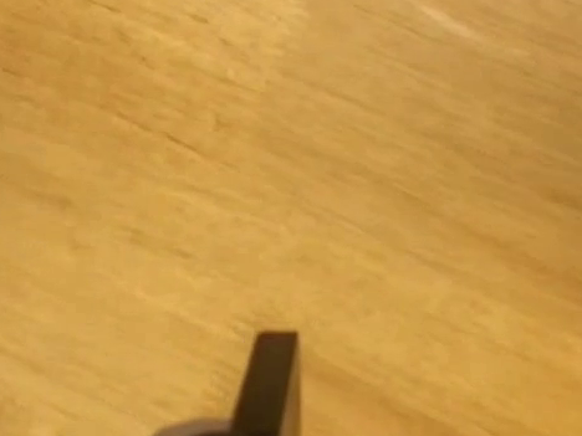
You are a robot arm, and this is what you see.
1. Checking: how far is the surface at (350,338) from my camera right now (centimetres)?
About 24.0 centimetres.
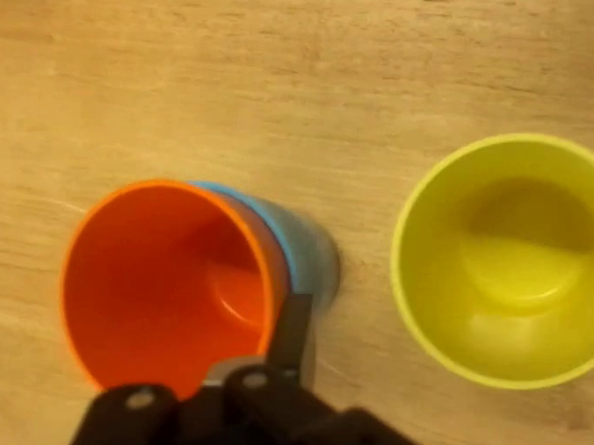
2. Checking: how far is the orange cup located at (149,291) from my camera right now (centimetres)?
About 25.8 centimetres.
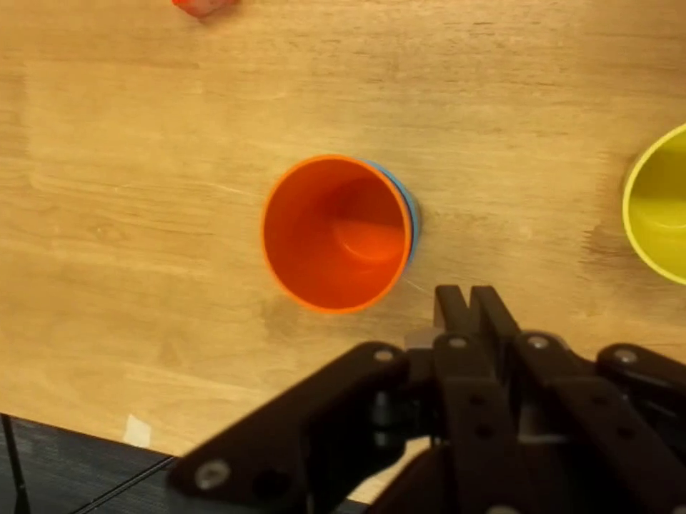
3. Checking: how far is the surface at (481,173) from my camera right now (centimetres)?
About 33.0 centimetres.
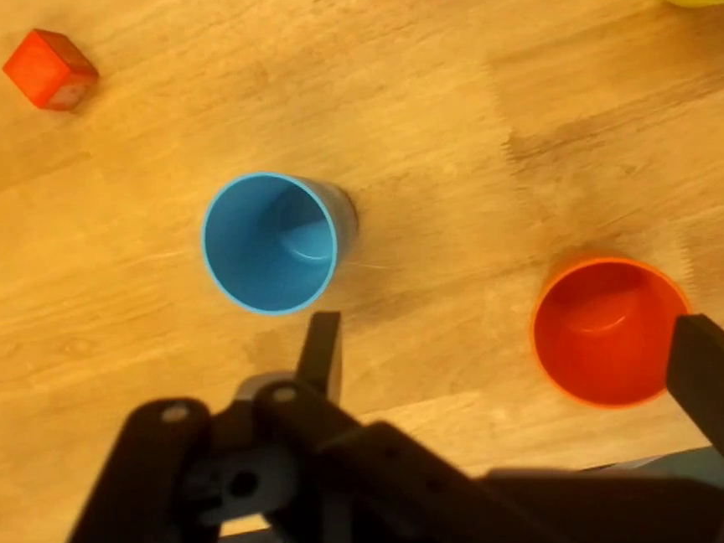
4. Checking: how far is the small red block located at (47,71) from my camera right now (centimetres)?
About 39.9 centimetres.
